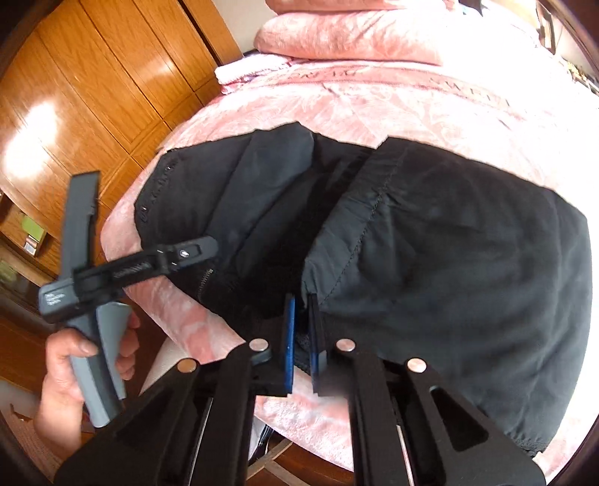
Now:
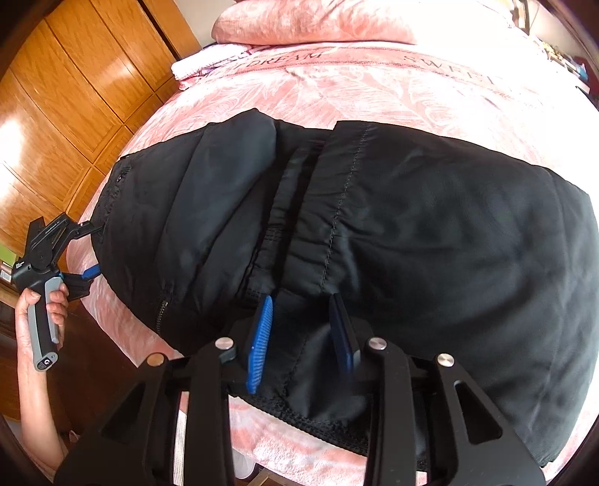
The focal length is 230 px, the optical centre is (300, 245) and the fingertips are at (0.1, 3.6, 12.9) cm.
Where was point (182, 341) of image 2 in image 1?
[220, 304]
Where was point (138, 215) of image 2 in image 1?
[187, 199]
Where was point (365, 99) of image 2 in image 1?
[391, 118]
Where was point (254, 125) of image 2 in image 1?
[297, 136]
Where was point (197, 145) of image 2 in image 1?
[246, 148]
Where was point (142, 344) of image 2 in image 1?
[178, 309]
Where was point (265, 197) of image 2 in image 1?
[302, 193]
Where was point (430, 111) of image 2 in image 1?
[446, 131]
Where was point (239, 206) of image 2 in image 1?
[279, 198]
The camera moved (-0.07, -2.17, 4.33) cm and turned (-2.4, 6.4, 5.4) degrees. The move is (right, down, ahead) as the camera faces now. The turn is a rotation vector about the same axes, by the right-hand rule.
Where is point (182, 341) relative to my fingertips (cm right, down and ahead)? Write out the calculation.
In image 1: (220, 304)
Lens distortion: too large to triangulate
Estimated depth: about 14.7 cm
Right of the camera: about -9.0 cm
Down from the camera: about 7.3 cm
Offset = (right, down, depth) - fingertips = (-9.0, 7.3, 14.7) - (0.1, 3.6, 12.9) = (-9.1, 3.7, 1.8) cm
Between the fingers? no
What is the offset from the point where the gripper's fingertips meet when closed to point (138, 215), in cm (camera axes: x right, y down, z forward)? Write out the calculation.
In image 1: (187, 199)
Lens distortion: too large to triangulate
Estimated depth: about 20.8 cm
Right of the camera: about -18.1 cm
Down from the camera: about -3.4 cm
Offset = (right, down, depth) - fingertips = (-18.1, -3.4, 20.8) - (0.1, 3.6, 12.9) = (-18.2, -7.0, 7.9) cm
Between the fingers? no
